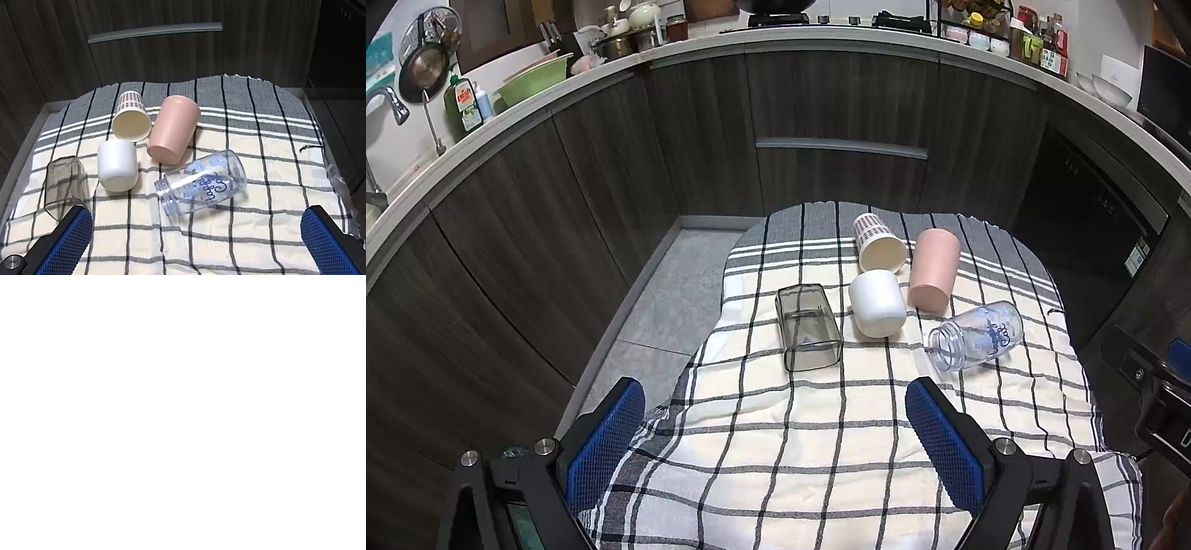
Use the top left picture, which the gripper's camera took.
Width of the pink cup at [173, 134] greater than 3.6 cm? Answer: yes
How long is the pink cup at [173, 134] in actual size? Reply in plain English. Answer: 12.1 cm or so.
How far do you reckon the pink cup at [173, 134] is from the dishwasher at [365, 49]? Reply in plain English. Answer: Best guess: 61.8 cm.
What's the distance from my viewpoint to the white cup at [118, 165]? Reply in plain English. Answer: I'd estimate 37.1 cm.
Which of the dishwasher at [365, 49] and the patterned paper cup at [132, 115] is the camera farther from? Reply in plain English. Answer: Probably the dishwasher.
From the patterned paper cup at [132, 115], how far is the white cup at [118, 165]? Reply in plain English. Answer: It's about 10.8 cm.
